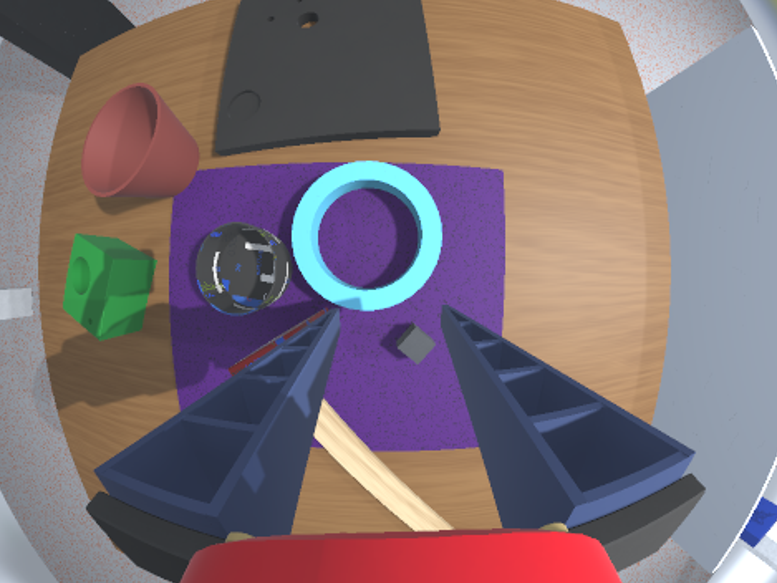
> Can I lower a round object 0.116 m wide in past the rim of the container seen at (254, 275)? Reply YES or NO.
NO.
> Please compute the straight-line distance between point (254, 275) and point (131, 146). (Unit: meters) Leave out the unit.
0.170
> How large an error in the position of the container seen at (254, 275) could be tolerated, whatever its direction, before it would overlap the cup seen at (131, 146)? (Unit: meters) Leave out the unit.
0.063
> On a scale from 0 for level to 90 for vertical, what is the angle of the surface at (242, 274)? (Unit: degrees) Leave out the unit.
0
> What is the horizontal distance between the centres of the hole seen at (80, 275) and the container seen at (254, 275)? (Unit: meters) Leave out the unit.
0.154
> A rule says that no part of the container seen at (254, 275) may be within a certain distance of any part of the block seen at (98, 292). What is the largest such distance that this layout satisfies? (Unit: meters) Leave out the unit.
0.075
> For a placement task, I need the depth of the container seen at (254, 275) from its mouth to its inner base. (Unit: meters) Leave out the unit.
0.033
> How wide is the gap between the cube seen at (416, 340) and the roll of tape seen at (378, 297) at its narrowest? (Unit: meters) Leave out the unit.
0.021
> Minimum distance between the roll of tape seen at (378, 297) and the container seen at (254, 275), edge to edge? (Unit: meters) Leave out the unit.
0.008
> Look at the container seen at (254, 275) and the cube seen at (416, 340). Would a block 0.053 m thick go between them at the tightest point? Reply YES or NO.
YES.
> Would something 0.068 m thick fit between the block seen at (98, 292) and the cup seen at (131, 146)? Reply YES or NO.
NO.
